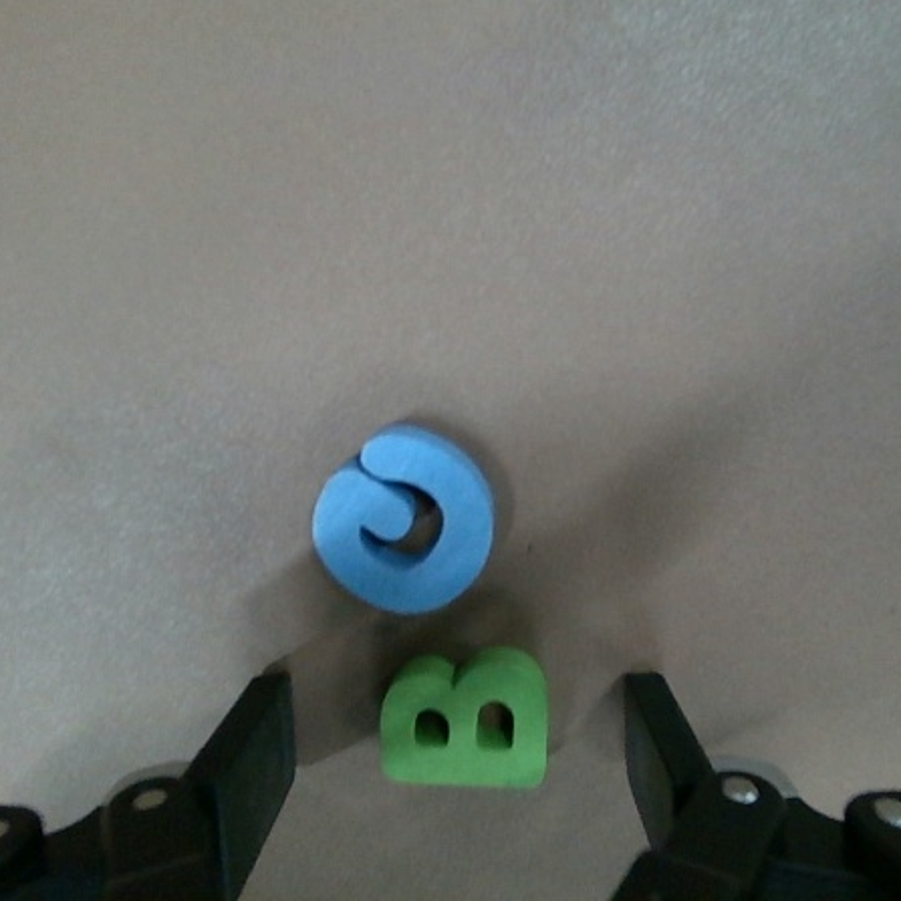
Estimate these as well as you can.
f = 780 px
Input: I'd like to know the width of the small green letter at (470, 724).
Output: 3.0 cm
Input: I'd like to know the width of the small blue toy letter at (367, 506).
Output: 3.2 cm
Input: What's the as-the-crow-flies distance from the small blue toy letter at (367, 506) to the small green letter at (470, 724)?
Output: 4.5 cm
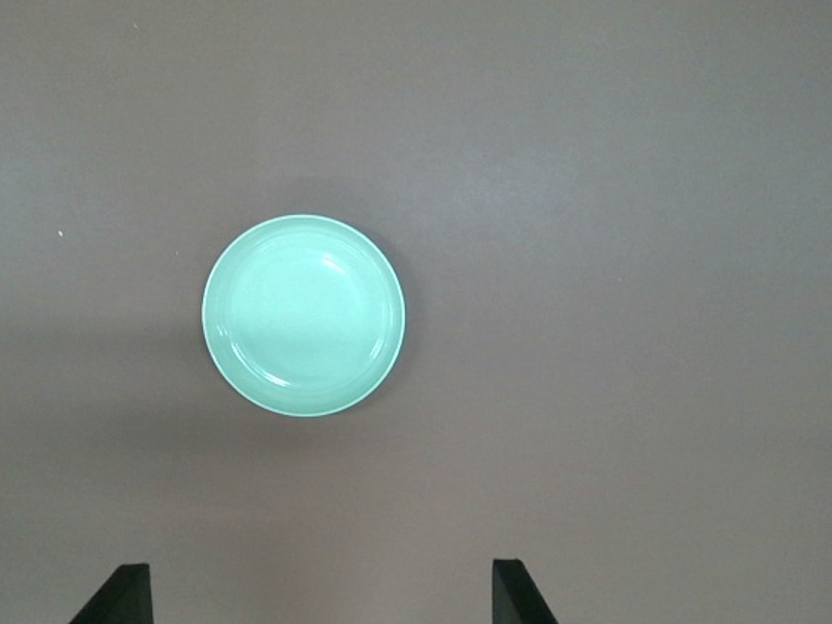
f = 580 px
Input: I'd like to know the width of the light green plate.
Output: 19.8 cm
